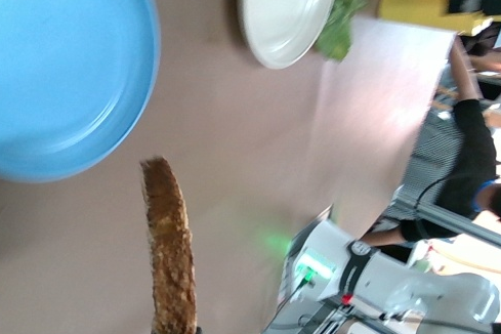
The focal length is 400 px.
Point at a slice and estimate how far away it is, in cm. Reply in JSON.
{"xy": [169, 254], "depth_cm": 14.0}
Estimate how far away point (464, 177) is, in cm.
183.7
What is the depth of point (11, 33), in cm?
29.4
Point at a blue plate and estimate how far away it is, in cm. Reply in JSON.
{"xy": [27, 59], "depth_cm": 31.1}
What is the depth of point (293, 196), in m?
0.813
